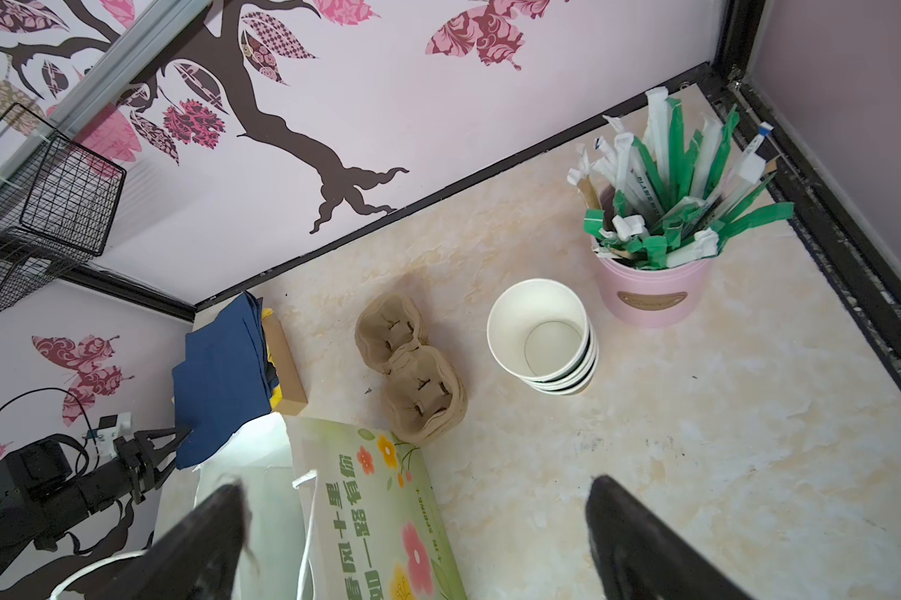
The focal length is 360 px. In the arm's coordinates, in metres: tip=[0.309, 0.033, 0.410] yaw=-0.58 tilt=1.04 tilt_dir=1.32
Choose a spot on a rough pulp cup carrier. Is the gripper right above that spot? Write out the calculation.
Rough pulp cup carrier: at (411, 365)
Going straight down, the gripper lands at: (585, 495)
Error right in the picture ≈ -0.185 m
Error up in the picture ≈ 0.150 m
Picture right, in the arm's axes = (cos(yaw), sin(yaw)) = (cos(-0.58), sin(-0.58)) = (0.836, -0.548)
Picture up, in the arm's axes = (-sin(yaw), cos(yaw)) = (0.548, 0.836)
Move = error right * picture right + error up * picture up = -0.185 * (0.836, -0.548) + 0.150 * (0.548, 0.836) = (-0.072, 0.227) m
Target = tip + move = (0.309, 0.033) + (-0.072, 0.227) = (0.237, 0.260) m
Length of the move = sqrt((-0.072)^2 + 0.227^2) = 0.238 m
Lined up (within 0.02 m)? 0.238 >= 0.02, so no
